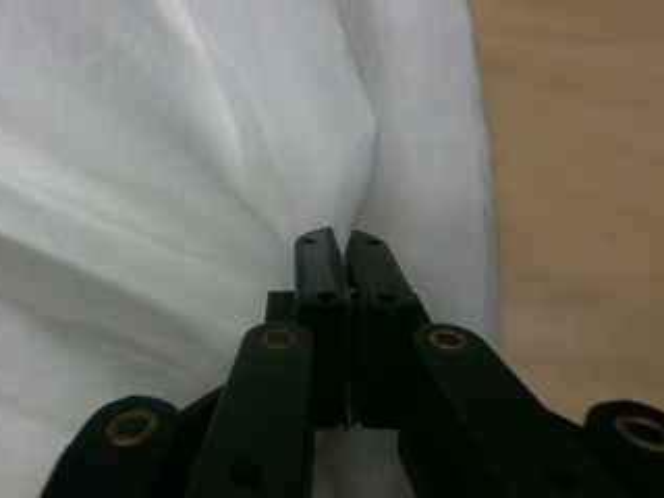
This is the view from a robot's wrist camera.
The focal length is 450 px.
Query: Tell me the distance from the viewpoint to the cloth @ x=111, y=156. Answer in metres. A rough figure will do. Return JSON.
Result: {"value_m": 0.14}
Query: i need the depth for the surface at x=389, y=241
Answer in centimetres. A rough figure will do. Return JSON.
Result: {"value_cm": 12}
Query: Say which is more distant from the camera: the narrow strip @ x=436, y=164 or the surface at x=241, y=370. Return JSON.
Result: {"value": "narrow strip @ x=436, y=164"}
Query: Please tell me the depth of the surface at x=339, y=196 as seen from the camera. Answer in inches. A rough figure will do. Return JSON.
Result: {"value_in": 5}
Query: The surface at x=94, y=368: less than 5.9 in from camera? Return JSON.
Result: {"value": true}
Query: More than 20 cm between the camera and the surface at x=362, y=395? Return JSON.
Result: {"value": false}
